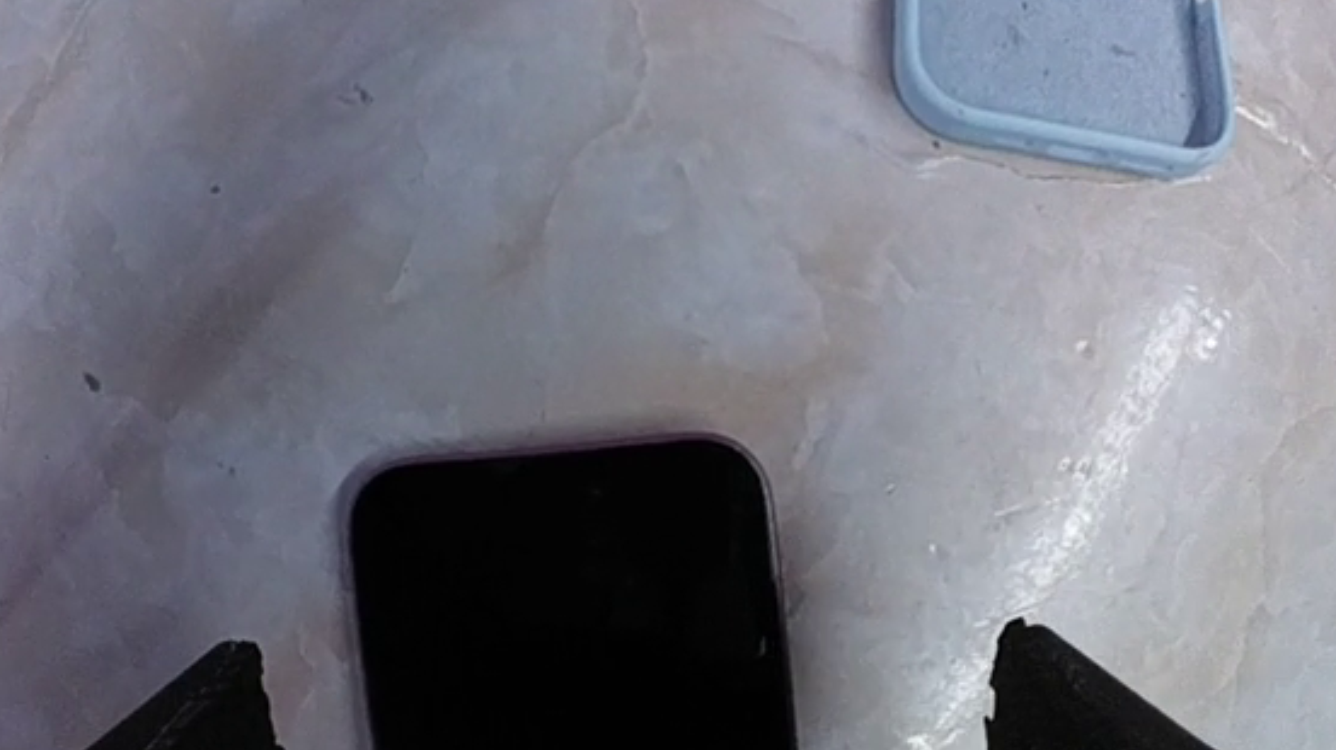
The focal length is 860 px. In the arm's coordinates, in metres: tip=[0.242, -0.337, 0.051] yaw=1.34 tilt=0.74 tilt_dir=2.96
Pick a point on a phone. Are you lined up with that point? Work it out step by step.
Phone: pixel (577, 656)
Going straight down, the gripper lands at: (642, 645)
Gap right in the image ≈ -0.011 m
Gap up in the image ≈ -0.002 m
Image right, in the arm's axes = (cos(yaw), sin(yaw)) = (cos(1.34), sin(1.34)) = (0.229, 0.973)
Image up, in the arm's axes = (-sin(yaw), cos(yaw)) = (-0.973, 0.229)
Move = gap right * image right + gap up * image up = -0.011 * (0.229, 0.973) + (-0.002) * (-0.973, 0.229) = (-0.001, -0.011) m
New position = tip + move = (0.242, -0.337) + (-0.001, -0.011) = (0.241, -0.348) m
Length of the move = sqrt((-0.001)^2 + (-0.011)^2) = 0.011 m
Lined up (within 0.02 m)? 0.011 < 0.02, so yes
